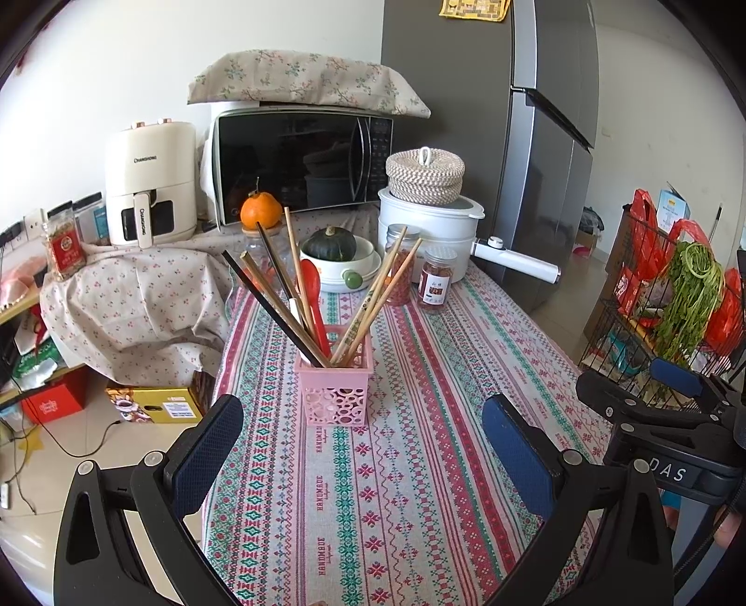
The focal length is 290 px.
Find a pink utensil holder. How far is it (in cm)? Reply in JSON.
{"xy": [332, 394], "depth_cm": 29.9}
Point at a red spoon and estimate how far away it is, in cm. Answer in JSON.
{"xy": [309, 274], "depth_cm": 30.6}
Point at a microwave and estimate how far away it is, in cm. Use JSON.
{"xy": [314, 156], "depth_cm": 60.2}
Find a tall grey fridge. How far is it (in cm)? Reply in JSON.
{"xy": [511, 91], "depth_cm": 50.2}
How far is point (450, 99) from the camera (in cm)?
65.7
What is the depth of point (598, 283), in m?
1.709
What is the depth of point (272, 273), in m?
0.598
